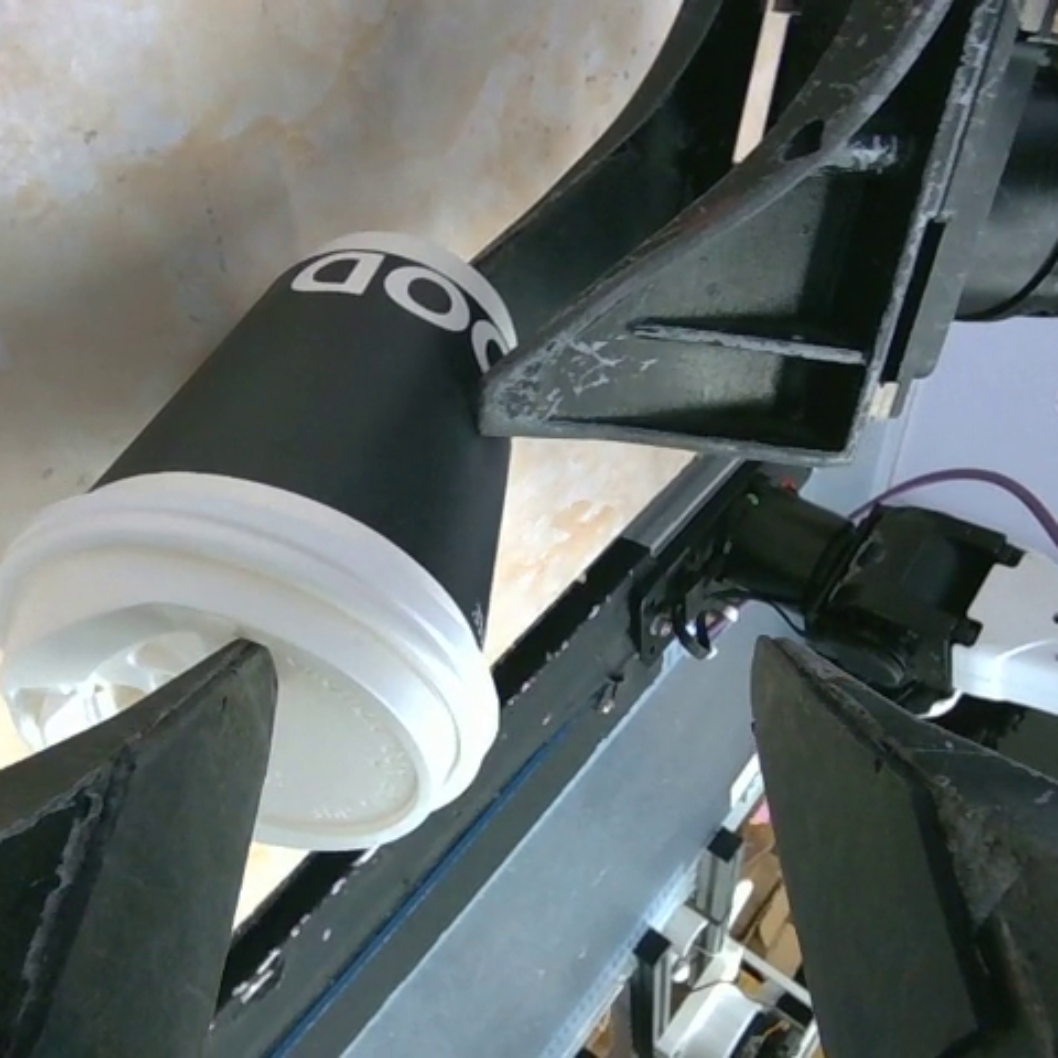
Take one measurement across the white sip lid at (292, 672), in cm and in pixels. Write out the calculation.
Physical size: about 8.2 cm
Endpoints: (4, 553), (485, 753)
Apparent size = sqrt((485 - 4)^2 + (753 - 553)^2) = 521 px
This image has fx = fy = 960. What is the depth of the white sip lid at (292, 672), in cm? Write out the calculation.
Distance = focal length * physical size / apparent size = 960 * 8.2 / 521 = 15.1 cm
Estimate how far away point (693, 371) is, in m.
0.197
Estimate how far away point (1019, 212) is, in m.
0.203
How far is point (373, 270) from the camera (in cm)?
19.6
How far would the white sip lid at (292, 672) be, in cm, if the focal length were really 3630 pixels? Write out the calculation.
Distance = focal length * physical size / apparent size = 3630 * 8.2 / 521 = 57.1 cm
